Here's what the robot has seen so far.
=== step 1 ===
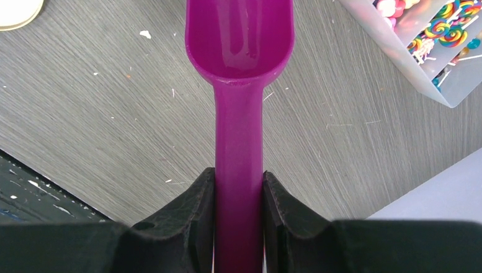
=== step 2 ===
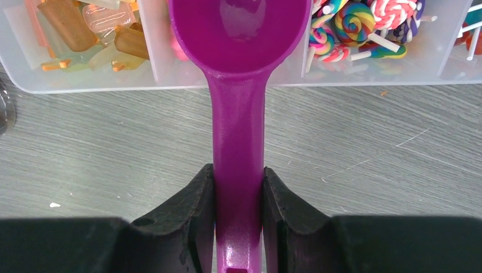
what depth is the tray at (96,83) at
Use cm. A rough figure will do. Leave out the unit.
14
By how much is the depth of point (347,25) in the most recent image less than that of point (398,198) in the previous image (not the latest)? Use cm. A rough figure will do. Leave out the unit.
40
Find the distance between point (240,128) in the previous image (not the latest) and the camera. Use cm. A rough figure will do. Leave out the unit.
12
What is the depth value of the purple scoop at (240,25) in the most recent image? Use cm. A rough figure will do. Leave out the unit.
13
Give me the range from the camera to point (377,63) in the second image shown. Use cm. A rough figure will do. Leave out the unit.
15
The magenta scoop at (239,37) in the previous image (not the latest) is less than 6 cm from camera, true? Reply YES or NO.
NO.
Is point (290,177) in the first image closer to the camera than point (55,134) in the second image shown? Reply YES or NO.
NO.
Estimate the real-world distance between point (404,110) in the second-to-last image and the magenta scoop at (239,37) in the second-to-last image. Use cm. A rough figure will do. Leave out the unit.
38
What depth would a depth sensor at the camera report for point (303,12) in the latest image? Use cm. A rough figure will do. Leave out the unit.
12
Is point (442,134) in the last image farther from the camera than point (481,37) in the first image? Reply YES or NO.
NO.
